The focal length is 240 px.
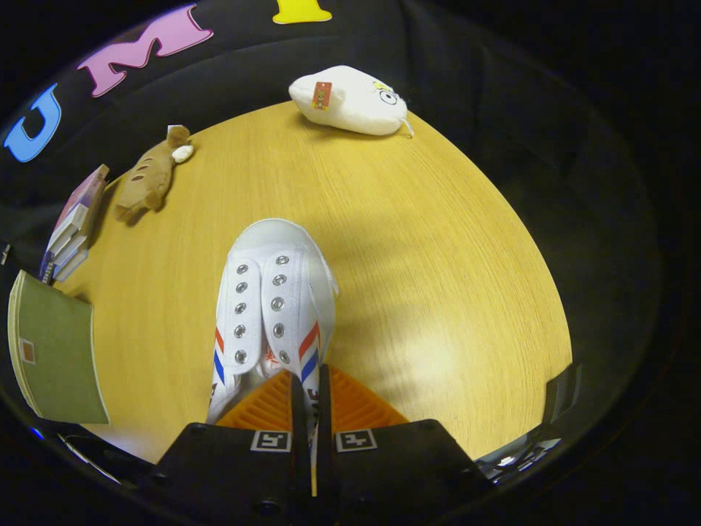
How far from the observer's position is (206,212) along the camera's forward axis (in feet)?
0.969

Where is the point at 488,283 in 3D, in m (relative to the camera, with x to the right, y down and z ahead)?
(0.140, 0.022, 0.213)

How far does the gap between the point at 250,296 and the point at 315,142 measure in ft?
1.090

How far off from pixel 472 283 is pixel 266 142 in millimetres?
415

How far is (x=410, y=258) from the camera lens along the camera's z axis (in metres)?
0.233

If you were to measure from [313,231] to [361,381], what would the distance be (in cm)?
18.1

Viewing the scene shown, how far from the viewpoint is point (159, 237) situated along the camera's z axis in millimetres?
284

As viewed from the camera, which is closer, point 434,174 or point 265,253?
point 265,253

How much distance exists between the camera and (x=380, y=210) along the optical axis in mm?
266

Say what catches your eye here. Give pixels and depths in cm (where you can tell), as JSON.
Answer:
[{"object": "white plush toy", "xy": [351, 101], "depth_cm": 25.1}, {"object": "brown plush toy", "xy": [150, 179], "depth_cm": 28.4}, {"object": "white canvas shoe", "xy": [276, 292], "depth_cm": 14.0}, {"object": "green box", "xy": [55, 358]}, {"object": "wooden table", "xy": [423, 277], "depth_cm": 22.2}]

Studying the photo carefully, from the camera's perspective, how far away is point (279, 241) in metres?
0.166

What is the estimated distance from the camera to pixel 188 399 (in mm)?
168

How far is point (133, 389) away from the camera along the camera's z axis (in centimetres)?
16.5

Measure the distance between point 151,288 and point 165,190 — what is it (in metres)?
0.221

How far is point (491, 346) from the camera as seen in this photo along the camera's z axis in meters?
0.182

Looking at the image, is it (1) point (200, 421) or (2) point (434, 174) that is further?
(2) point (434, 174)

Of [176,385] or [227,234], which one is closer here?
[176,385]

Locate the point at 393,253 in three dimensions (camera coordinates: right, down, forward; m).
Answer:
(0.044, -0.011, 0.237)
